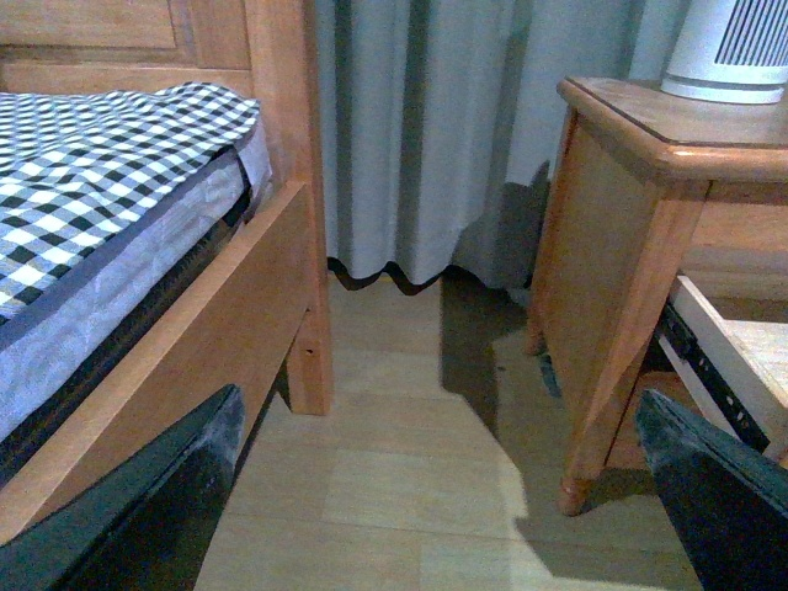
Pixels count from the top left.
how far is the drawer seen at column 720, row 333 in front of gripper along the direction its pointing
23.2 cm.
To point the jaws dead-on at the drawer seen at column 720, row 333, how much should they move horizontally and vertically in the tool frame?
Right: 24.1 cm and down: 13.7 cm.
